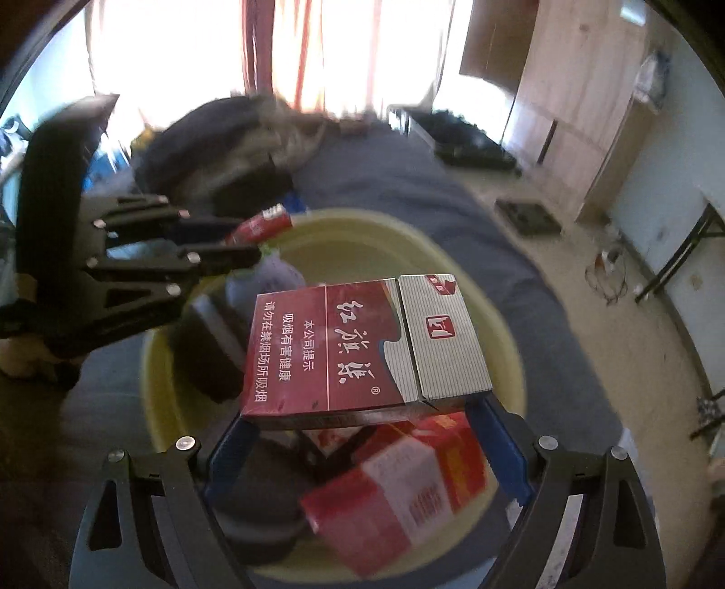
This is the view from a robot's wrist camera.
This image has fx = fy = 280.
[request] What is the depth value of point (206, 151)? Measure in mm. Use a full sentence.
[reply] Along the camera's viewing axis, point (206, 151) is 294 mm out.
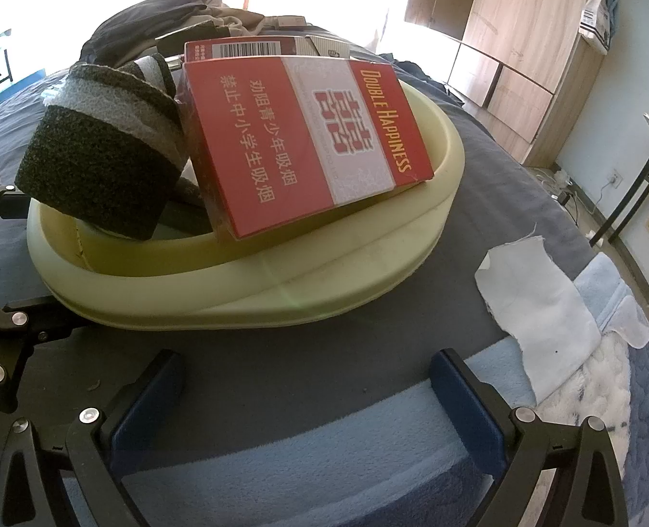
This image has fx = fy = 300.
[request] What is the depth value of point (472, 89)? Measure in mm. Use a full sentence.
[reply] Along the camera's viewing axis, point (472, 89) is 1393 mm out.
